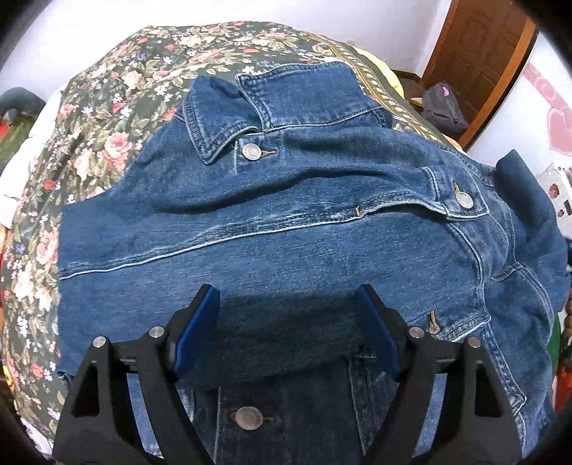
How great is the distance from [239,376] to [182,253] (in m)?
0.092

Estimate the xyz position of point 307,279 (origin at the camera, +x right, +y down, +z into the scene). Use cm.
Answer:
(1.2, 2.8, 12.4)

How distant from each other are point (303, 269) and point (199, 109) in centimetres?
16.7

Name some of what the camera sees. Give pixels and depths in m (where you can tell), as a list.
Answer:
- brown door (483, 54)
- floral bedspread (107, 107)
- dark bag (443, 107): 0.997 m
- blue denim jacket (286, 222): 0.144 m

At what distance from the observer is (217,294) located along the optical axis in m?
0.108

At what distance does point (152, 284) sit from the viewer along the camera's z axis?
5.32 inches

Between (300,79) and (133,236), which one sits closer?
(133,236)

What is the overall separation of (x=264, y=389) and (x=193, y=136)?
201mm

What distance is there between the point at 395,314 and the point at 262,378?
79mm

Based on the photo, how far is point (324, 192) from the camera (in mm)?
147

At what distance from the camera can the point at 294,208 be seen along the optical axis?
14.8cm

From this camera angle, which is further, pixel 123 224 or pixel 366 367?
pixel 123 224

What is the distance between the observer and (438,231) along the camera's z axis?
12.6cm

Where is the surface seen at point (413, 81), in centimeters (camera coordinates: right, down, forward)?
(122.6, -143.0, 148.9)

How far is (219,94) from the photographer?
179 millimetres

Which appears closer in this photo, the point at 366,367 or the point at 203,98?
the point at 366,367

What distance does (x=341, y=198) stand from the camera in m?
0.143

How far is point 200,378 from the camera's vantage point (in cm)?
9.9
